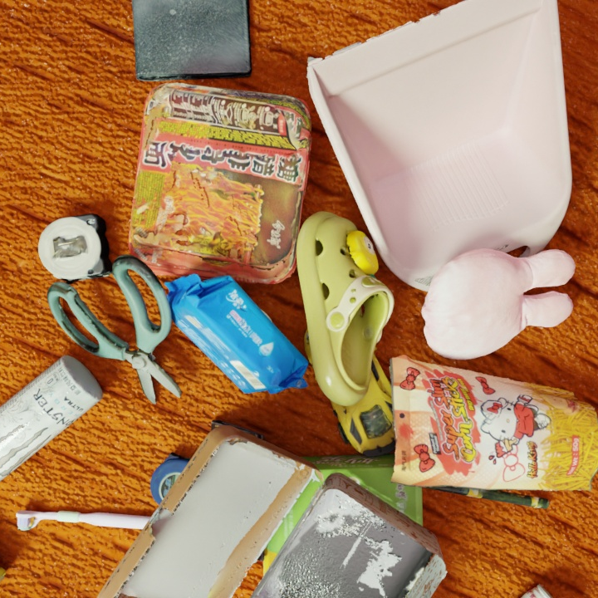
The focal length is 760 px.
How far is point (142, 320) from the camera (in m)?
0.73
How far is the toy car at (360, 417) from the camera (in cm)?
77.7
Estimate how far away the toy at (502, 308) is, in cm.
76.5
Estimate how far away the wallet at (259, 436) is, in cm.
75.1
